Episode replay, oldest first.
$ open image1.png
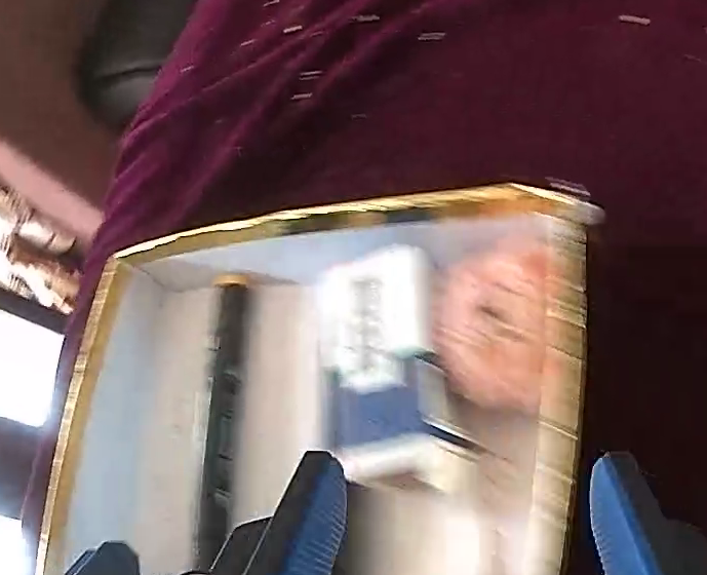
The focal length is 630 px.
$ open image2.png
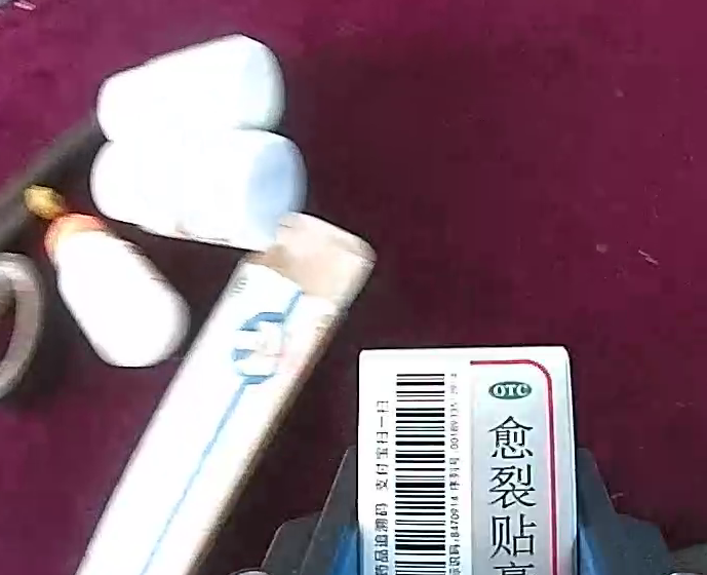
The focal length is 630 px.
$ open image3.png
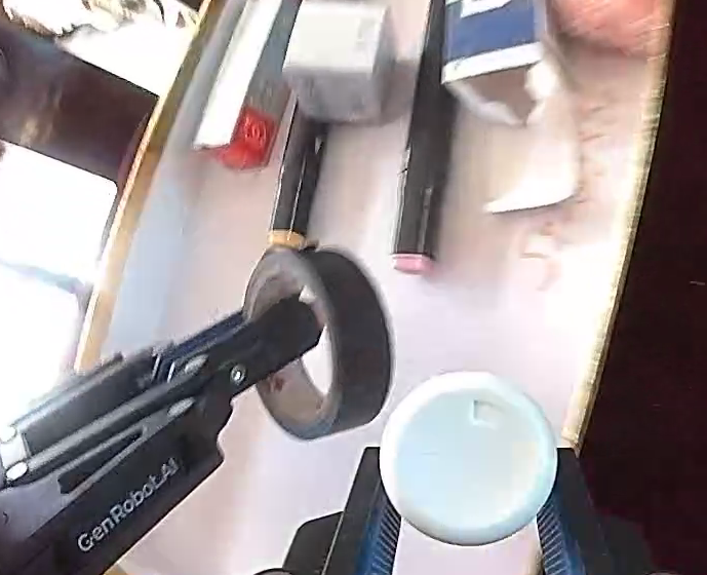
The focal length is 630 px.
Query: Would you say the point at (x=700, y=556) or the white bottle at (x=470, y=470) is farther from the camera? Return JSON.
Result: {"answer": "point at (x=700, y=556)"}
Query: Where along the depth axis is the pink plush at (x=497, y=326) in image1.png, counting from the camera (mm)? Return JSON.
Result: {"answer_mm": 189}
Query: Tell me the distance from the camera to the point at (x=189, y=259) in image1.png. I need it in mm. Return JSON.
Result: {"answer_mm": 287}
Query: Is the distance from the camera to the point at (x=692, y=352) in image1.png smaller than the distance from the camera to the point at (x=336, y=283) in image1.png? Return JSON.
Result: {"answer": true}
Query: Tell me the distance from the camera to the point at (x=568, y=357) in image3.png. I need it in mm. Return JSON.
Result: {"answer_mm": 183}
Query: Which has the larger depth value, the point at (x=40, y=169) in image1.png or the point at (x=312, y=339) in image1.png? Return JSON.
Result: {"answer": "point at (x=40, y=169) in image1.png"}
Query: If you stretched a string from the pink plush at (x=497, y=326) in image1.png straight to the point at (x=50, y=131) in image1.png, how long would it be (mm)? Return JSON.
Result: {"answer_mm": 1227}
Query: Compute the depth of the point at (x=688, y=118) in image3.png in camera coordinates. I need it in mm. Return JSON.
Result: {"answer_mm": 179}
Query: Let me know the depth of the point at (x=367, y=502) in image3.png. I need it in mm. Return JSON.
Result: {"answer_mm": 98}
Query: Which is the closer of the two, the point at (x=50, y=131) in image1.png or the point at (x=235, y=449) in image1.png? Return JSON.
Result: {"answer": "point at (x=235, y=449) in image1.png"}
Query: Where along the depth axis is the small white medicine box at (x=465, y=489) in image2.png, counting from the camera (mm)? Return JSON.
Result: {"answer_mm": 91}
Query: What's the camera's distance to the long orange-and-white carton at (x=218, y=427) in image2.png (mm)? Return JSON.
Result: {"answer_mm": 160}
